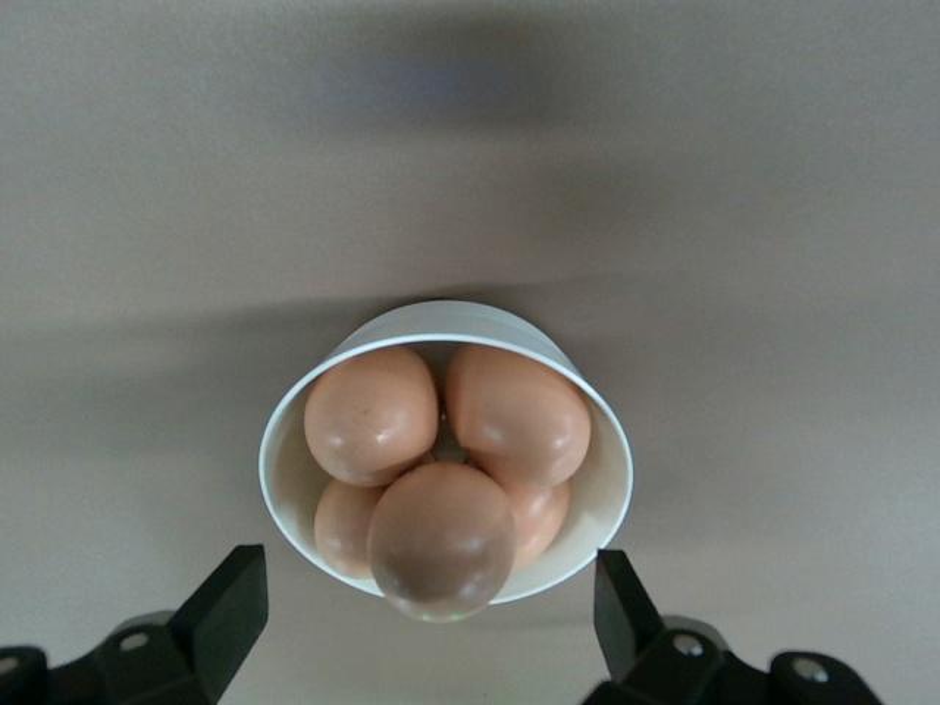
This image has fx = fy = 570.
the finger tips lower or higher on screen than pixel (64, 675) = Higher.
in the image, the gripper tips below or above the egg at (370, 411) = Below.
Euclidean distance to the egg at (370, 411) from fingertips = 4.7 cm.
